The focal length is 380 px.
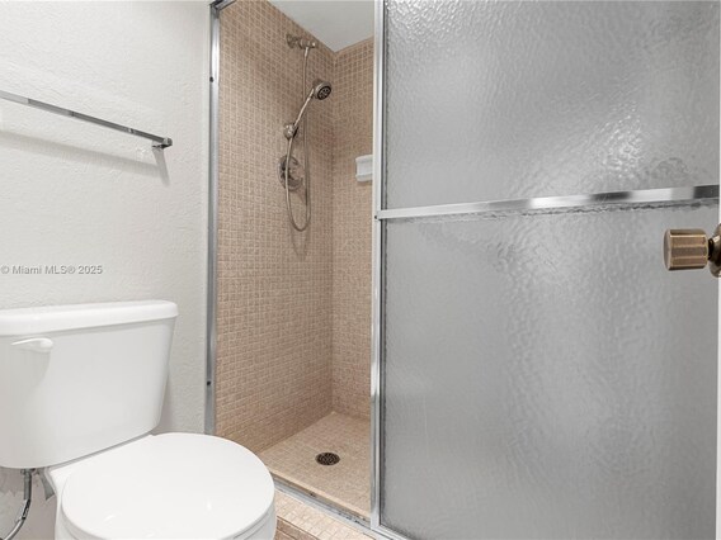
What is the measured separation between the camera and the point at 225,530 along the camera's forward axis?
2.03ft

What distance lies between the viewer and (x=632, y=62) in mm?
721

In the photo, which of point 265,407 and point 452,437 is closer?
point 452,437

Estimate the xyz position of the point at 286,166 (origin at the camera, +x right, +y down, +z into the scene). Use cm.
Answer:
(-34, -47, 170)

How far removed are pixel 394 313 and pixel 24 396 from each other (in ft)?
2.84

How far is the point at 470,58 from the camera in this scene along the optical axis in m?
0.90

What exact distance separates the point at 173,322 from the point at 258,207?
662 millimetres

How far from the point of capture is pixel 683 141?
690 mm

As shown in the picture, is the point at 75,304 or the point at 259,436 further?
the point at 259,436

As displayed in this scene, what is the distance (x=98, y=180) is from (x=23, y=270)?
12.4 inches

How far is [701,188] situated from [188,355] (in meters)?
1.43

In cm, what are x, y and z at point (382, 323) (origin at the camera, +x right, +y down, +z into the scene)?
(6, 15, 105)

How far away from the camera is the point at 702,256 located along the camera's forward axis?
1.18ft

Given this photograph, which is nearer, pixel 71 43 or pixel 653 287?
pixel 653 287

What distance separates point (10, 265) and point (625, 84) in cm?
140

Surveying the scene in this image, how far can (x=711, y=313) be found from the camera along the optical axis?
0.67 m

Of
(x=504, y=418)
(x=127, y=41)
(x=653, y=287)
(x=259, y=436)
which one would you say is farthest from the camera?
(x=259, y=436)

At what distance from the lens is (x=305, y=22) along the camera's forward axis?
172 cm

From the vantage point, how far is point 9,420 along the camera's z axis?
80 cm

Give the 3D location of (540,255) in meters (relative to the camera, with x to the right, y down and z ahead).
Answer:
(0.38, -0.03, 0.82)

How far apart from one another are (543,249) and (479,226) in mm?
147

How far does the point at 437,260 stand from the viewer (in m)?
0.95

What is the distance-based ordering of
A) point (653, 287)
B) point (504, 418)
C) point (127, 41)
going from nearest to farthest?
point (653, 287) < point (504, 418) < point (127, 41)
